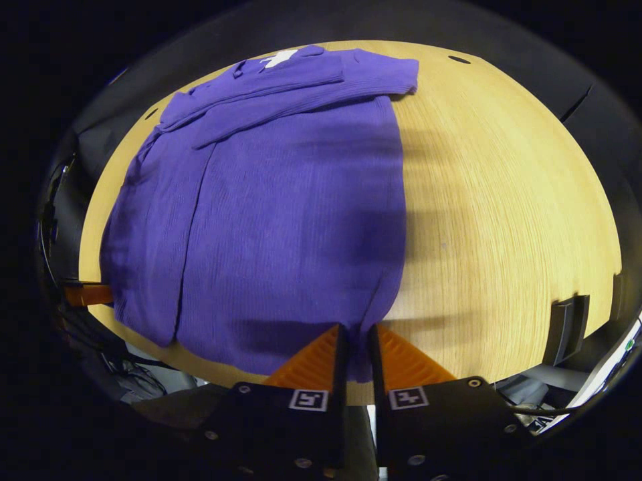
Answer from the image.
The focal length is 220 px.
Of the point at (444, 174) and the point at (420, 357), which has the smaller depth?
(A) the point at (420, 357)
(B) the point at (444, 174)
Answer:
(A)
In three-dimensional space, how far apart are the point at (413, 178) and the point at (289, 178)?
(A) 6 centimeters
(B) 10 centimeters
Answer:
(B)
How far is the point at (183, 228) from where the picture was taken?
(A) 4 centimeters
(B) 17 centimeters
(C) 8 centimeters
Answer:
(B)
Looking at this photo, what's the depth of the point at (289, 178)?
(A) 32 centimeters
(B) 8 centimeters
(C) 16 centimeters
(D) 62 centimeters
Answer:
(C)
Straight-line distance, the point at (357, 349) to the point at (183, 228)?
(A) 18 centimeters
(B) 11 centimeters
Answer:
(A)
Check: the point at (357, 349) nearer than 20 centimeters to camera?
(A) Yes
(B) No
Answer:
(A)
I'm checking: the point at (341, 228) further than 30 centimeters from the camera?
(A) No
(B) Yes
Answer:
(A)
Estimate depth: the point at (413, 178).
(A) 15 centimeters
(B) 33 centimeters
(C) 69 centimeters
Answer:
(A)
